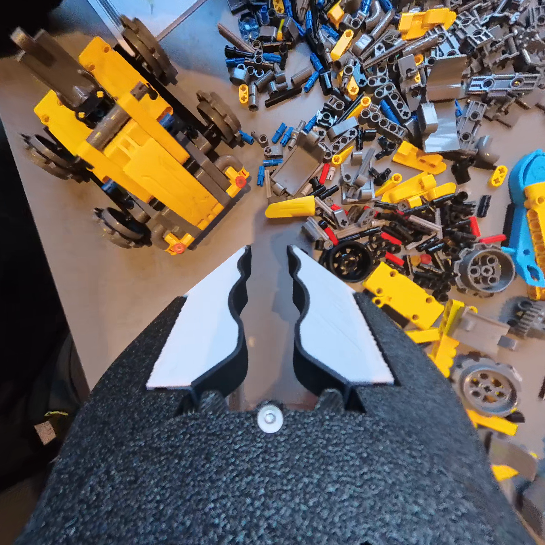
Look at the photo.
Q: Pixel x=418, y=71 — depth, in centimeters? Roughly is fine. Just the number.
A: 17
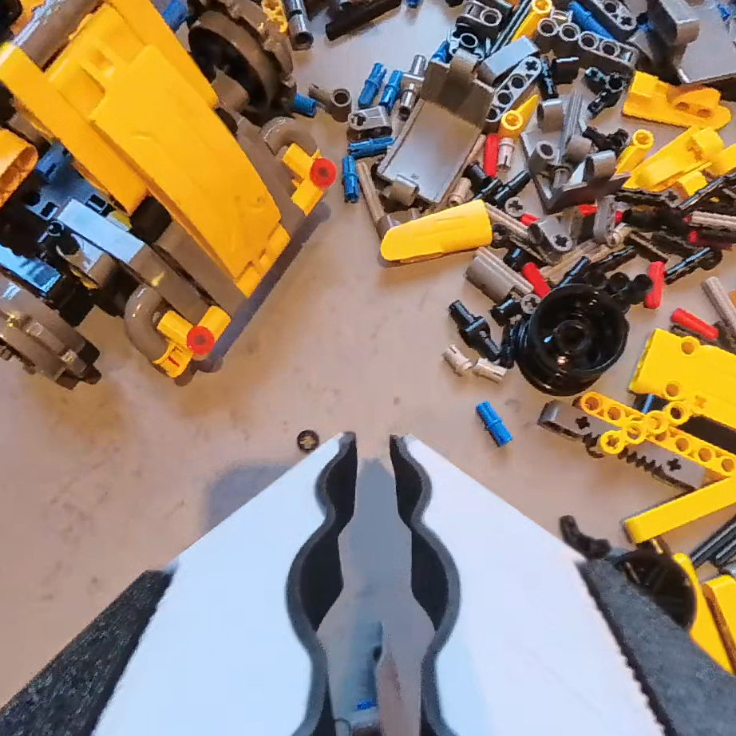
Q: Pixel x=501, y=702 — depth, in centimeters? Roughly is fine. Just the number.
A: 7
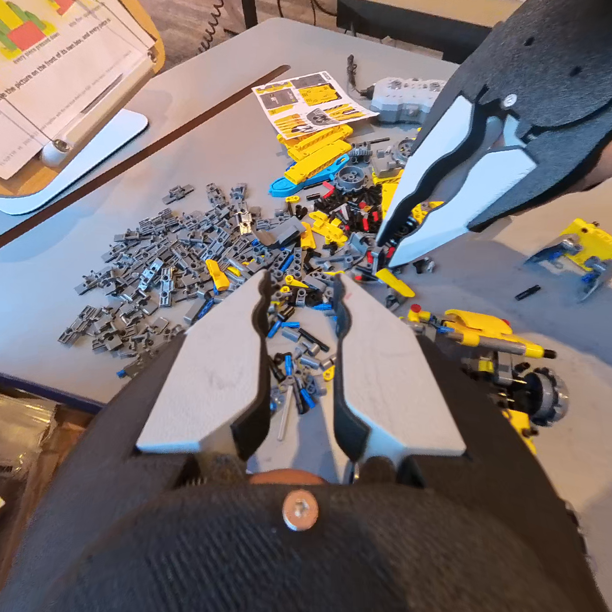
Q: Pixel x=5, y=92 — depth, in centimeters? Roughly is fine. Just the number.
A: 26
